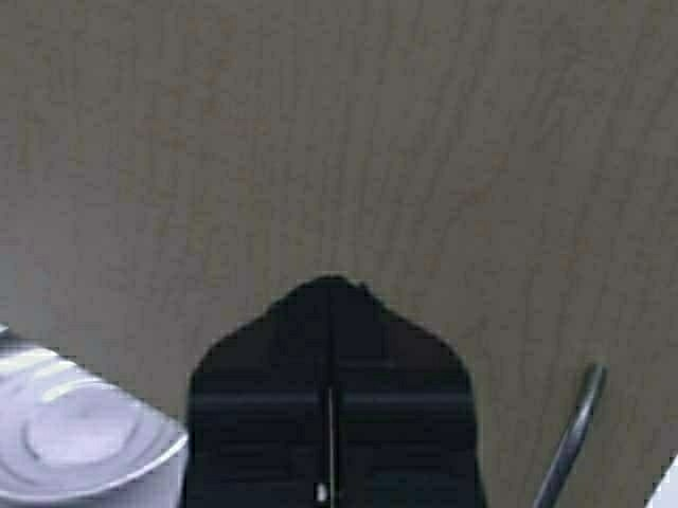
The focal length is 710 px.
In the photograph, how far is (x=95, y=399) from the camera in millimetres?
782

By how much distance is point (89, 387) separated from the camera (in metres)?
0.79

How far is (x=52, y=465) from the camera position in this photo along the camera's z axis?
0.71 meters

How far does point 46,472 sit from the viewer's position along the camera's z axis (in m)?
0.71

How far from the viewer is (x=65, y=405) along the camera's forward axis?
0.77 meters

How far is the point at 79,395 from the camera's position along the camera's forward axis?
782 millimetres

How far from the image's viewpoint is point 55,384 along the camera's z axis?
0.78 meters

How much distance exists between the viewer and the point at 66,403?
771 mm

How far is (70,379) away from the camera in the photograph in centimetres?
78.5
